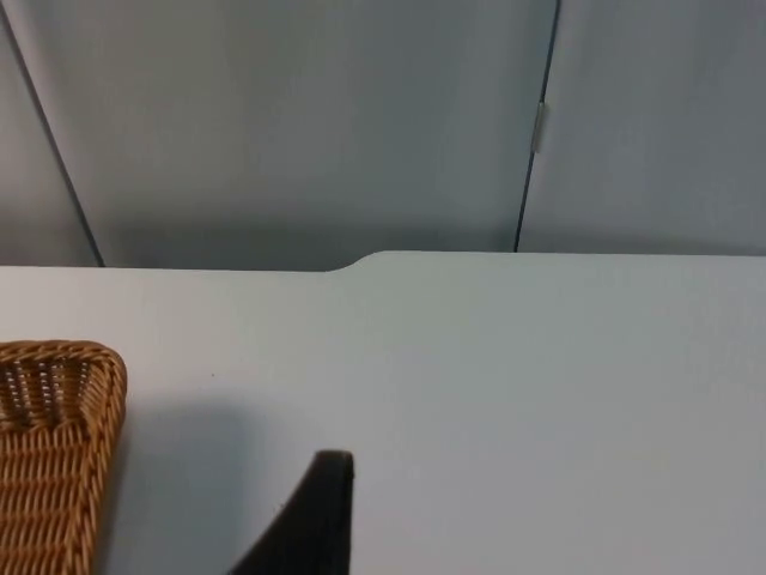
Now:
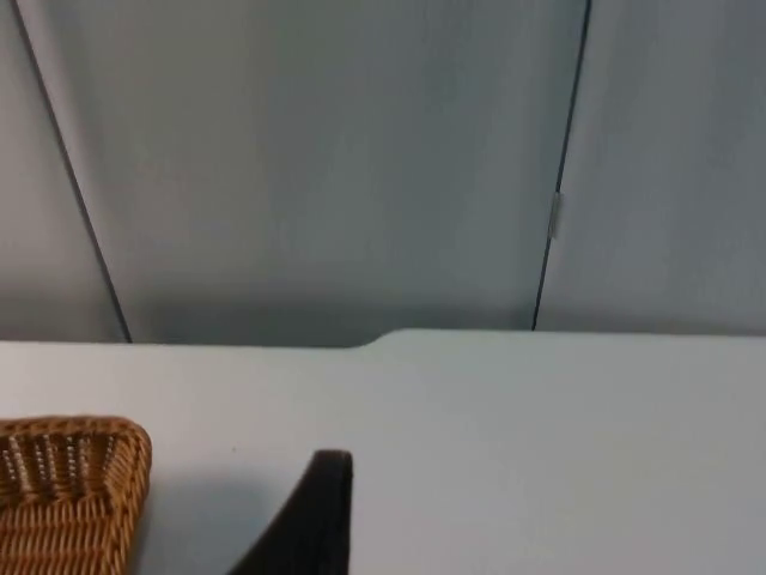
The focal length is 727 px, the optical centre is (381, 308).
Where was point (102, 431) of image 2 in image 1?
[75, 357]
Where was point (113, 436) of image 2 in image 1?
[86, 362]
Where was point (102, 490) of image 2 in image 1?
[78, 417]
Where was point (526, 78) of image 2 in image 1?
out of view
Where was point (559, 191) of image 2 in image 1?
[544, 101]
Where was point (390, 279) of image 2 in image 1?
[369, 199]
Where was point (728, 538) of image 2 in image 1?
[706, 452]
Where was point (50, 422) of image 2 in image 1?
[21, 347]
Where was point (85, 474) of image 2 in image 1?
[60, 401]
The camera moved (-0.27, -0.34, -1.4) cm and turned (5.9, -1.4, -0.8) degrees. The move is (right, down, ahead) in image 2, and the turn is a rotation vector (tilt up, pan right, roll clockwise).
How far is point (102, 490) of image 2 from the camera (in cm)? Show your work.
Match in image 1: (78, 417)
Lens distortion: small
Corrected for the turn = (78, 417) rotated by (-5.9, 1.4, 0.8) degrees = (91, 489)
Disparity in x = 91 − 102 = -11 px
Pixels from centre = 91 − 381 = -290 px
Depth = (focal length × move right − pixels from centre × move ahead) ÷ disparity = (727 × (-0.27) − (-290) × (-1.4)) ÷ (-11) = (-196.29 − 406) ÷ (-11) = -602.29 ÷ (-11) = 54.8 cm
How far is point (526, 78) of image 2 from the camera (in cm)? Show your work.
Match in image 1: out of view, so can't triangulate
Depth ≈ 54.7 cm
